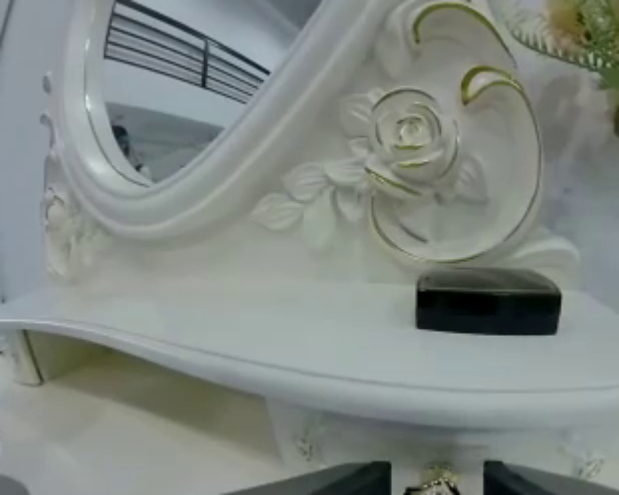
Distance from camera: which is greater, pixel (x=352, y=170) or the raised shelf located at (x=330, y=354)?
pixel (x=352, y=170)

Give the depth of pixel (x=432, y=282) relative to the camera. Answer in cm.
12.6 centimeters

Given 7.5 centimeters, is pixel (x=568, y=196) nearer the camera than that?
no

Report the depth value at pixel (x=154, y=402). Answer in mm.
260 millimeters

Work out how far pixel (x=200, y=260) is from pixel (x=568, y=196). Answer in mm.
320 millimeters

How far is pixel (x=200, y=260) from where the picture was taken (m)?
0.301 meters

